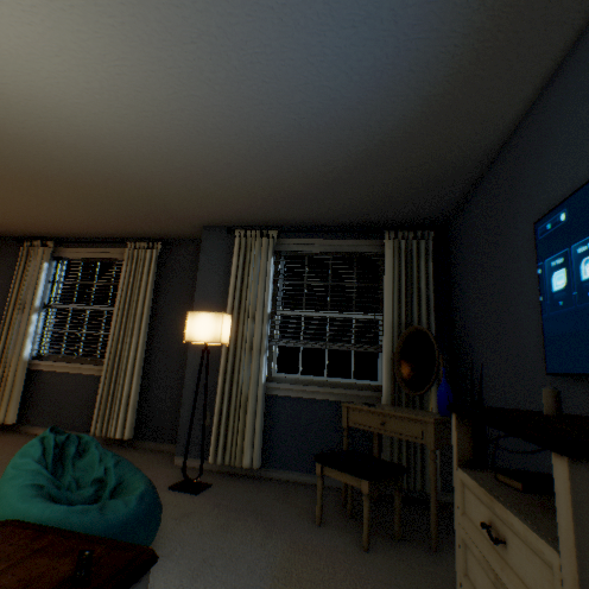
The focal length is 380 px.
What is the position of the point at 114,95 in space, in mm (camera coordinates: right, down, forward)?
(-1069, -1178, 2121)

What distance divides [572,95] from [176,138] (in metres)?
2.21

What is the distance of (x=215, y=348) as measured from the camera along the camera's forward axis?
12.9ft

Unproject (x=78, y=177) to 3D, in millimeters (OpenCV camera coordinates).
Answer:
(-1911, -1038, 3183)

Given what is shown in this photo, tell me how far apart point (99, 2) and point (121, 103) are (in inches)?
27.3

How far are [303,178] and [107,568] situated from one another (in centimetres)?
264

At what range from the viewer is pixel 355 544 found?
7.98 ft

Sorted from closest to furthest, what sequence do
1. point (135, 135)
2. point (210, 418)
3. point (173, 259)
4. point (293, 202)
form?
1. point (135, 135)
2. point (293, 202)
3. point (210, 418)
4. point (173, 259)

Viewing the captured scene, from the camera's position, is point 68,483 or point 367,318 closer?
point 68,483

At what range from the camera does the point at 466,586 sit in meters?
1.43

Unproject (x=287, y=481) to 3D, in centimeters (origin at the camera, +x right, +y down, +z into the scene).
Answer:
(-8, 170, 357)

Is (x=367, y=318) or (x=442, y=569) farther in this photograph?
(x=367, y=318)

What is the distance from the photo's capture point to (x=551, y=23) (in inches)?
63.2

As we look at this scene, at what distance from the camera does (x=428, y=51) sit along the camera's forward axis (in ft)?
5.78

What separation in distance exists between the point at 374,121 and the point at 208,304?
252cm

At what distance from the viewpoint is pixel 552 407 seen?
1.44m

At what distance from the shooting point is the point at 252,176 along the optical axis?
9.92 ft

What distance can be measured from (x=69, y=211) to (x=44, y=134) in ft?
5.40

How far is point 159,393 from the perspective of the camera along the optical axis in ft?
14.4

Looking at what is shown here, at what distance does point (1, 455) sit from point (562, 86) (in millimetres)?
5015

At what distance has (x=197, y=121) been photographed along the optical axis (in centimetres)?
234

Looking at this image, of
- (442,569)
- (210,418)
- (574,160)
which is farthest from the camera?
(210,418)
